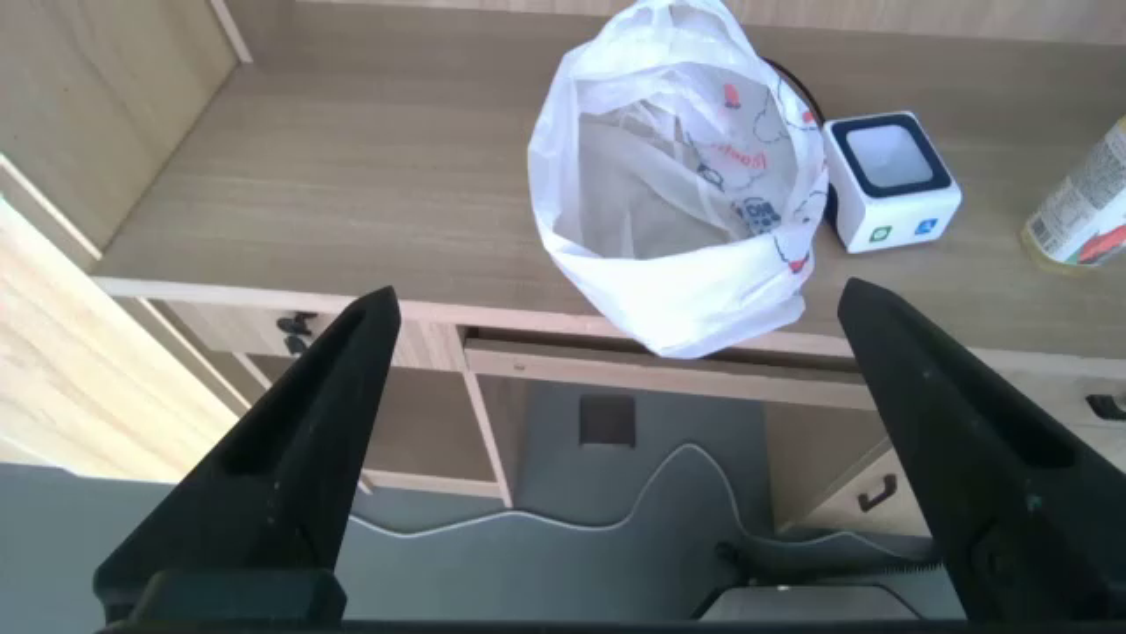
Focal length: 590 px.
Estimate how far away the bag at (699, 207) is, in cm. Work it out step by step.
Physical span: about 31.3 cm
Opposite edges: (572, 52), (792, 321)
Span in pixels = sqrt((792 - 572)^2 + (321 - 52)^2) = 348 px
Depth = focal length * physical span / span in pixels = 590 * 31.3 / 348 = 53.1 cm
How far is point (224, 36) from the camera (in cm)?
65.1
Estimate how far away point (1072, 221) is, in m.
0.490
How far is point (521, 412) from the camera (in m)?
1.105
